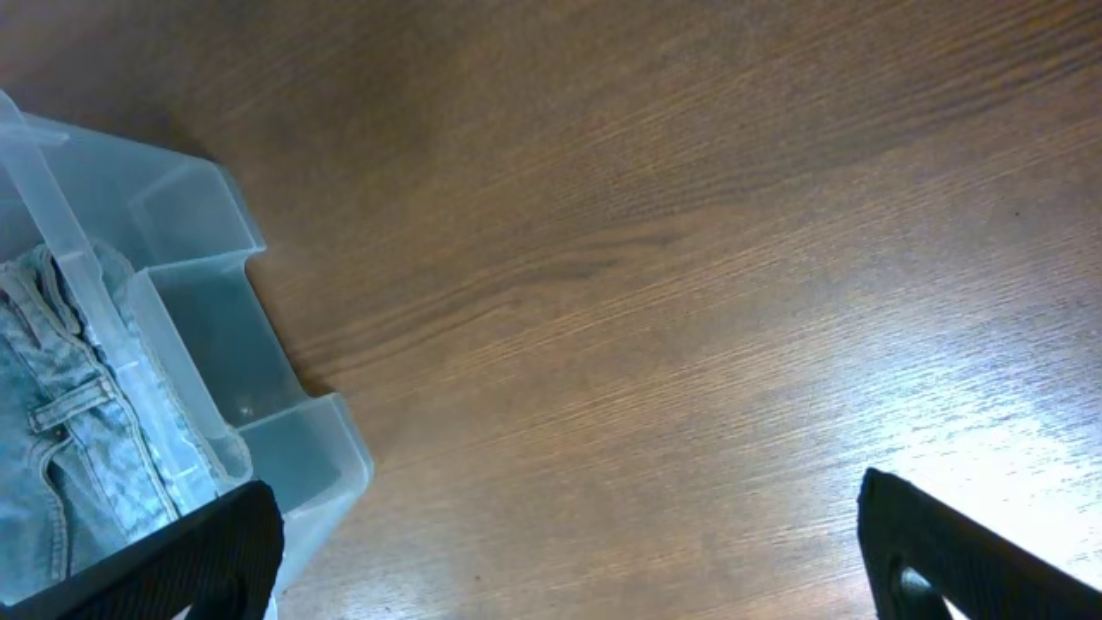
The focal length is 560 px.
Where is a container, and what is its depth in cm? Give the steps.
Position in the image: (93, 186)
Opposite edges: (39, 119), (342, 515)
Apparent span = √((342 − 39)² + (515 − 119)²) = 499 px
Physical span ≈ 25.7 cm
Depth = focal length × physical span / apparent span = 560 × 25.7 / 499 = 28.8 cm
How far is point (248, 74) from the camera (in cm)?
34.7
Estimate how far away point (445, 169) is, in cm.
33.1
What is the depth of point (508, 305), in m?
0.336
